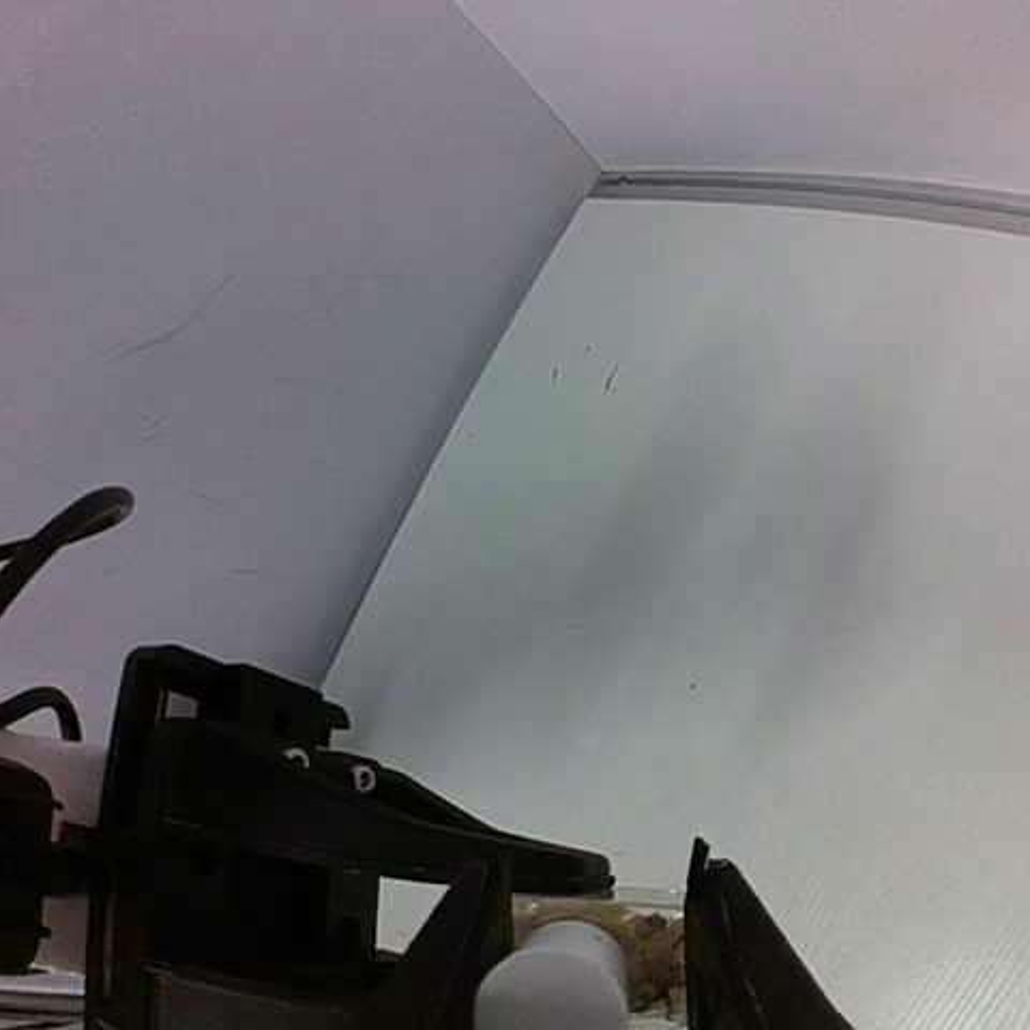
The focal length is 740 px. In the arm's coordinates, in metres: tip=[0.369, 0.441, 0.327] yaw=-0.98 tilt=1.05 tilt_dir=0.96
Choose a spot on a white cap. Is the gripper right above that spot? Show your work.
White cap: at (552, 977)
Where the gripper would land: (930, 852)
Offset right in the image: about 0.006 m (measured in the arm's xy plane; from this camera angle, the point appears left of the landing spot)
Offset up in the image: about -0.010 m
Image right, in the arm's axes = (cos(yaw), sin(yaw)) = (cos(-0.98), sin(-0.98)) = (0.557, -0.830)
Image up, in the arm's axes = (-sin(yaw), cos(yaw)) = (0.830, 0.557)
Move = offset right * image right + offset up * image up = 0.006 * (0.557, -0.830) + (-0.010) * (0.830, 0.557) = (-0.005, -0.011) m
Target = tip + move = (0.369, 0.441) + (-0.005, -0.011) = (0.364, 0.430) m
Length of the move = sqrt((-0.005)^2 + (-0.011)^2) = 0.012 m
Lined up (within 0.02 m)? 0.012 < 0.02, so yes
